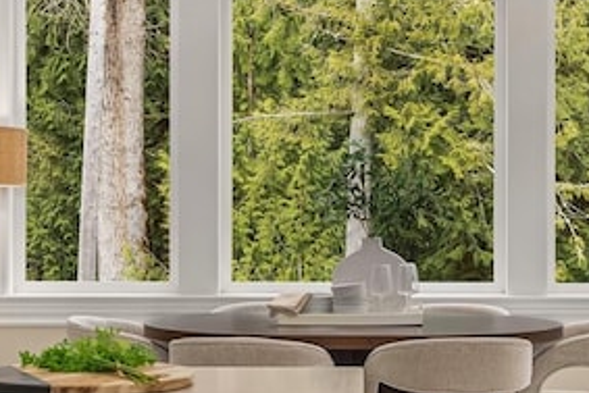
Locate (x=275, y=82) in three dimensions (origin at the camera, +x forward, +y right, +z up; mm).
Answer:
(7115, -92, 569)

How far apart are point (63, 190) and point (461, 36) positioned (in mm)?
2114

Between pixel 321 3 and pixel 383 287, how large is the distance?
209 cm

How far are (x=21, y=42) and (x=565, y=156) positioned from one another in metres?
2.74

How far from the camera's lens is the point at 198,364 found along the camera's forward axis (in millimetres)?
4566

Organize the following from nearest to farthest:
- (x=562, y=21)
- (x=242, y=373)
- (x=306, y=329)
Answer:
(x=242, y=373) → (x=306, y=329) → (x=562, y=21)

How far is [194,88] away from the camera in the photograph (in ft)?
23.1

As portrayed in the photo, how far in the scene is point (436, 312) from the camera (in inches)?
241

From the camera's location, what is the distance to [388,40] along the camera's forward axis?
23.1 feet

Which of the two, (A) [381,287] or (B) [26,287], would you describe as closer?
(A) [381,287]

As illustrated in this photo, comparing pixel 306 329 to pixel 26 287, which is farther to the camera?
pixel 26 287

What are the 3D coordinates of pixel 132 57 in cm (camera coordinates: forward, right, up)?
(713, -80, 69)

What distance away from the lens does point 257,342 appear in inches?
179

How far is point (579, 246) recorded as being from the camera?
6986mm

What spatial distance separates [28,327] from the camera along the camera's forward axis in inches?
277

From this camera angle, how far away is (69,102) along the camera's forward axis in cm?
716

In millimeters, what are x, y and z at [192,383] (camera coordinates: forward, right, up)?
(3076, -218, -401)

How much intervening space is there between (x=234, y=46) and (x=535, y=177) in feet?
5.34

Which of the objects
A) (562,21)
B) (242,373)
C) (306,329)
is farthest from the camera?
(562,21)

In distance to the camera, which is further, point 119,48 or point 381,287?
point 119,48

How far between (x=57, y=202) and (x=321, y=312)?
7.03ft

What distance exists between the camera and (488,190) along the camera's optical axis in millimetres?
7055

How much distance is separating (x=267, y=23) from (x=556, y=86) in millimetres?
1464
